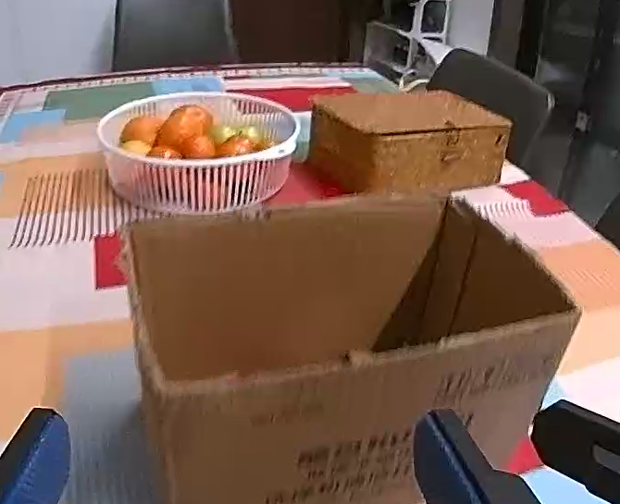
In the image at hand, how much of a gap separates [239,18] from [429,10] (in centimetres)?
84.7

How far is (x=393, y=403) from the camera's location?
0.866 ft

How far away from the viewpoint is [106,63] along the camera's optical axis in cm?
187.9

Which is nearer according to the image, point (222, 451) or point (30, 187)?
point (222, 451)

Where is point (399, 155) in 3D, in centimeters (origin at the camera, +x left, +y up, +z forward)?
(-11.0, 11.6, 68.1)

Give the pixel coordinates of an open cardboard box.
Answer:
(341, 362)

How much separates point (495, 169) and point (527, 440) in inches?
18.59

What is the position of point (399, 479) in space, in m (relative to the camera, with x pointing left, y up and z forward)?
(-0.055, -0.132, 0.312)

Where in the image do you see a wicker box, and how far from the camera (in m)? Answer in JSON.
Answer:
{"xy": [411, 141], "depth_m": 0.677}

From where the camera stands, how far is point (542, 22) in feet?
6.07

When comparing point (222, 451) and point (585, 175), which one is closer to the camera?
point (222, 451)

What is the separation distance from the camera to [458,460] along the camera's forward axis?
9.8cm

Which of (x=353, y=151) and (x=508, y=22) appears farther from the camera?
(x=508, y=22)

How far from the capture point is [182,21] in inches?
65.31

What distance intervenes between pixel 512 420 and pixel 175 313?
227mm

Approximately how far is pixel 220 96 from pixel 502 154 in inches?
16.39

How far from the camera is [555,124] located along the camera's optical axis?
191.9 centimetres

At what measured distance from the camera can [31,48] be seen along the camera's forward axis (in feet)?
5.74

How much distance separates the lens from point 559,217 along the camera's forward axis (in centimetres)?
72.2
